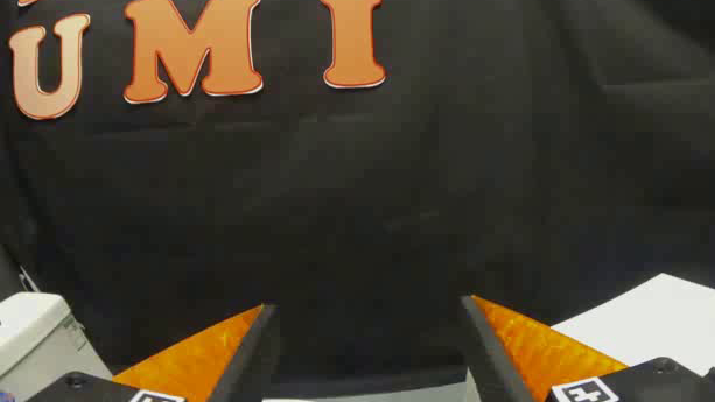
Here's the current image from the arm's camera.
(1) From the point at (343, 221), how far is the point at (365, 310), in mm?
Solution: about 327 mm
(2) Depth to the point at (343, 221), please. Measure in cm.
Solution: about 108.7 cm
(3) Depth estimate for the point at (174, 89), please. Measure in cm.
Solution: about 91.4 cm
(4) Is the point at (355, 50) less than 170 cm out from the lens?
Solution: yes
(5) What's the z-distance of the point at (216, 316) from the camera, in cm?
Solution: about 105.5 cm
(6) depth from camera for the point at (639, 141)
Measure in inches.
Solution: about 38.4 in
